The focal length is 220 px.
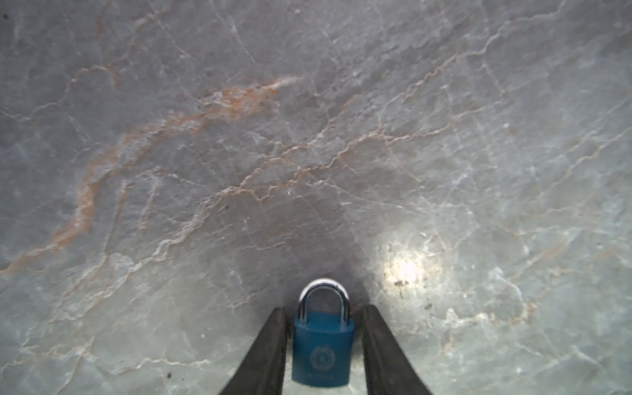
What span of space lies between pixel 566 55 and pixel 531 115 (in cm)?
2.3

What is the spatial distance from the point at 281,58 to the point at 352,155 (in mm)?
44

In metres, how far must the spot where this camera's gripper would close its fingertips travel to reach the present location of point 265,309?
0.024

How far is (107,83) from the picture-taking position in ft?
0.280

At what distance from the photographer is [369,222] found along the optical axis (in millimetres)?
92

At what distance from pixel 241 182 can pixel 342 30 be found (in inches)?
2.60

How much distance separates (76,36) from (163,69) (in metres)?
0.034

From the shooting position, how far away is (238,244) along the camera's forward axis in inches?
3.69

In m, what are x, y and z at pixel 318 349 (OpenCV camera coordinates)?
(-0.001, 0.057, 0.087)

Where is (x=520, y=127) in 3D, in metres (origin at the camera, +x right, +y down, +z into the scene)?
(0.077, -0.024, 0.086)

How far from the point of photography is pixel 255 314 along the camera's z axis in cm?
9.8

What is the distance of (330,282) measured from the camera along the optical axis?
0.312 feet

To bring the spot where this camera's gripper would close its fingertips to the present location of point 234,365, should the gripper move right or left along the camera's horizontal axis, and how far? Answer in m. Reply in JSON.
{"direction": "left", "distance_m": 0.039}

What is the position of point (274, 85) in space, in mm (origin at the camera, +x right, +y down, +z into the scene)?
(-17, -39, 85)

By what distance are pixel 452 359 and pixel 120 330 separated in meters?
0.151

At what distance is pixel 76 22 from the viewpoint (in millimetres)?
83

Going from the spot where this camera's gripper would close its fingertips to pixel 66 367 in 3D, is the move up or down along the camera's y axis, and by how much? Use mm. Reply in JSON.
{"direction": "down", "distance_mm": 25}

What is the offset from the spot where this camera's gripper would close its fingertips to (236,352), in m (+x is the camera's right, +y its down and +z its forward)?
(-0.038, 0.016, 0.007)

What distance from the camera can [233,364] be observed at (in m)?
0.102

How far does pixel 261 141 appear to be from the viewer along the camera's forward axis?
8.8 centimetres

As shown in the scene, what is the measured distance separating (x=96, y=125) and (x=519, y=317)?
7.55 inches

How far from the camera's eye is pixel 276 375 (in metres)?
0.079
